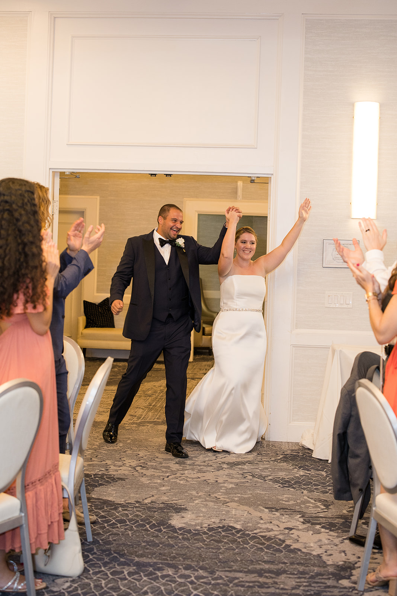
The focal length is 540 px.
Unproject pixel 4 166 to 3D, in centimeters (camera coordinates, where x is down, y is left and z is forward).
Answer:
(-113, 166, 464)

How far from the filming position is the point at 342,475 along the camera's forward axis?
2666 millimetres

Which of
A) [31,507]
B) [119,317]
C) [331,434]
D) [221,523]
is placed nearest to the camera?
[31,507]

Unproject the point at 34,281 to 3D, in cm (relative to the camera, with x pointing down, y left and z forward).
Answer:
(-6, 63, 207)

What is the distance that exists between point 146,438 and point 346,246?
2306 mm

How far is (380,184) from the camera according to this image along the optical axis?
4523 millimetres

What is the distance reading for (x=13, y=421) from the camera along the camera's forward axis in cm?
183

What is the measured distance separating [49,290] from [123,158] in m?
2.65

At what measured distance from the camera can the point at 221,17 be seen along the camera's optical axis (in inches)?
176

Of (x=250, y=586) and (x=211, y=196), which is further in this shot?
(x=211, y=196)

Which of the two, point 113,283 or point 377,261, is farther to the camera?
point 113,283

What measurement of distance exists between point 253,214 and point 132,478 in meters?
6.60

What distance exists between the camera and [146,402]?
229 inches

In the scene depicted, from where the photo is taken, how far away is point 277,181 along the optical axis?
177 inches

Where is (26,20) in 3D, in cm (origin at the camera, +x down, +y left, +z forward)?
(-234, 146, 457)

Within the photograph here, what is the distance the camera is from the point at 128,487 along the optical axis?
3.32 meters

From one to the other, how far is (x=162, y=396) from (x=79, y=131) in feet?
10.1

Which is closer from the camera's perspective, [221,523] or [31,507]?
[31,507]

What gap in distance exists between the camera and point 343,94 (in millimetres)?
4500

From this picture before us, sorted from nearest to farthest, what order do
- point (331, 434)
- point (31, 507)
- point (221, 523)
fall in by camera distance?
point (31, 507), point (221, 523), point (331, 434)

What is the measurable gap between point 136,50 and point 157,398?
3.55 metres

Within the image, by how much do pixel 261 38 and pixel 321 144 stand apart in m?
1.01

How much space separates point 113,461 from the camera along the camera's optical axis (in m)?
3.82
